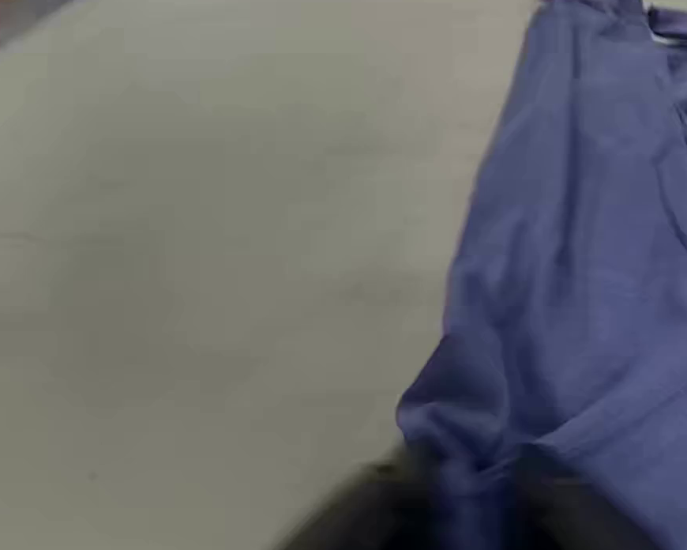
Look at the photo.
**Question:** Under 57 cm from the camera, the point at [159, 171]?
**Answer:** yep

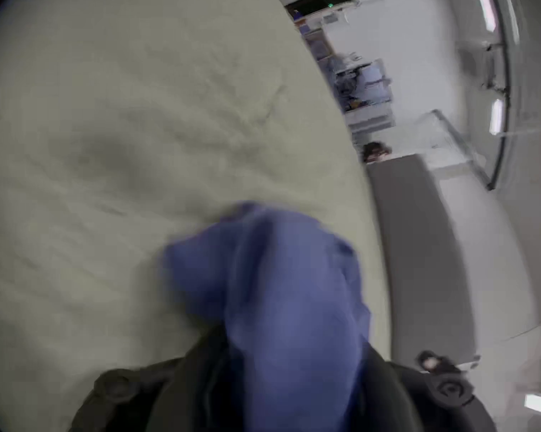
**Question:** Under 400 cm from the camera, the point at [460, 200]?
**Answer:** nope

